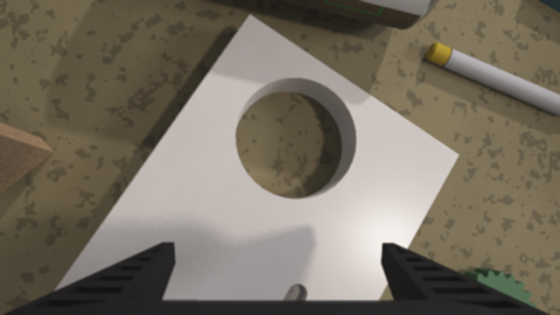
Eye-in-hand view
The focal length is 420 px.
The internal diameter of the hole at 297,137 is 0.055 metres.
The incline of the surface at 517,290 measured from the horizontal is 0°.
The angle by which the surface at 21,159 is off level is 90°.
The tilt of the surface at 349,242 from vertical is 90°.
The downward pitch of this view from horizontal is 80°.
